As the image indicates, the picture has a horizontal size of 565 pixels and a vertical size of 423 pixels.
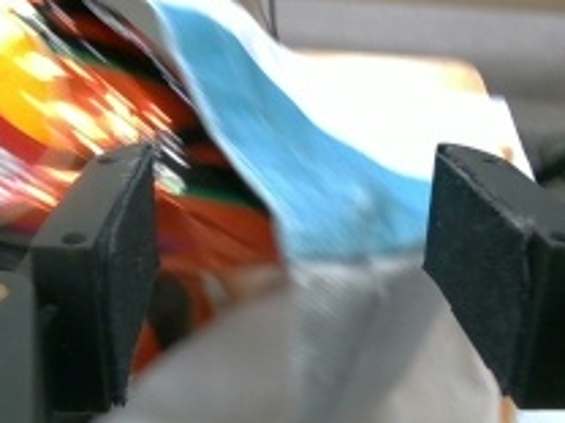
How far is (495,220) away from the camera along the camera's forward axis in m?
0.088

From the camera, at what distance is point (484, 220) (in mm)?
92

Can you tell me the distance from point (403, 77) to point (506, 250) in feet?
1.416

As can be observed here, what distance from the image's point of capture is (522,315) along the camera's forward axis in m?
0.082

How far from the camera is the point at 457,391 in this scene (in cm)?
24.1

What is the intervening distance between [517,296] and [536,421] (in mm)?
182

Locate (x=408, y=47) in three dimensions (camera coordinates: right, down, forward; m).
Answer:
(0.454, -0.595, 2.114)

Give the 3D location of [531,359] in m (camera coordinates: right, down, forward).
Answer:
(0.034, 0.020, 0.084)

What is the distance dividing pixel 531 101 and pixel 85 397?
197.7cm

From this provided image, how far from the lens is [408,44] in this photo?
2125mm

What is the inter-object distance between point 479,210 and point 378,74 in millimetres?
426

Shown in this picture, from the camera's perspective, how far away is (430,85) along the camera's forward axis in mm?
486

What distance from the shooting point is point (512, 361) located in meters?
0.086

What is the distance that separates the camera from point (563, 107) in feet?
5.985

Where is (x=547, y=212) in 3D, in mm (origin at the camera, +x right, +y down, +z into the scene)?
(37, 0, 85)

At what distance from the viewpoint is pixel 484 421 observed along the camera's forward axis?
23.4cm
